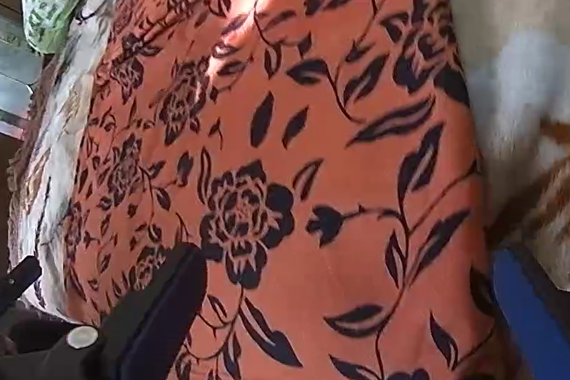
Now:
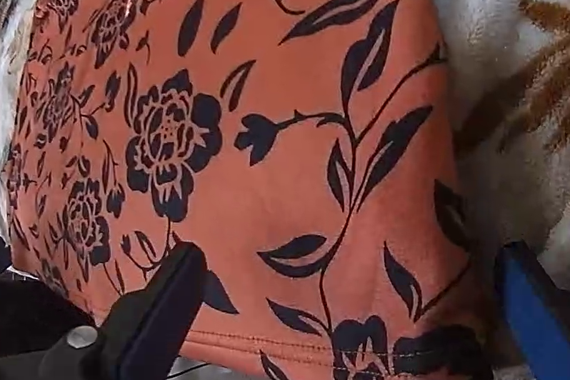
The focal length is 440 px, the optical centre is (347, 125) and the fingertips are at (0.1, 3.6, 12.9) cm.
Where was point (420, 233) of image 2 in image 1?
[458, 305]
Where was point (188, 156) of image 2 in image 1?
[263, 236]
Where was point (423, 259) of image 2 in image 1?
[460, 325]
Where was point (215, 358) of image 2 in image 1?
out of view
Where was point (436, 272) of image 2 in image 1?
[470, 335]
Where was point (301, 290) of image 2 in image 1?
[359, 348]
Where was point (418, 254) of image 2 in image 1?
[457, 322]
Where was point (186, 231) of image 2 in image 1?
[258, 298]
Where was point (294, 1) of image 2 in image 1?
[356, 110]
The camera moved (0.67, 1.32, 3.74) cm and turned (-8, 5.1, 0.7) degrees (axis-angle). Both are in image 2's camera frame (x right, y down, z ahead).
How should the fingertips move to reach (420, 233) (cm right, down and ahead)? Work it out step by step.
Match in image 1: (458, 305)
Lens distortion: too large to triangulate
Depth: about 12.1 cm
Right of the camera: about 2.1 cm
Down from the camera: about 3.1 cm
Offset = (right, down, depth) - fingertips = (2.1, 3.1, 12.1) - (0.1, 3.6, 12.9) = (2.0, -0.5, -0.8) cm
Between the fingers? yes
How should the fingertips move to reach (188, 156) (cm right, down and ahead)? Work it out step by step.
Match in image 1: (263, 236)
Lens distortion: too large to triangulate
Depth: about 18.5 cm
Right of the camera: about -7.0 cm
Down from the camera: about 1.4 cm
Offset = (right, down, depth) - fingertips = (-7.0, 1.4, 18.5) - (0.1, 3.6, 12.9) = (-7.1, -2.2, 5.6) cm
Between the fingers? no
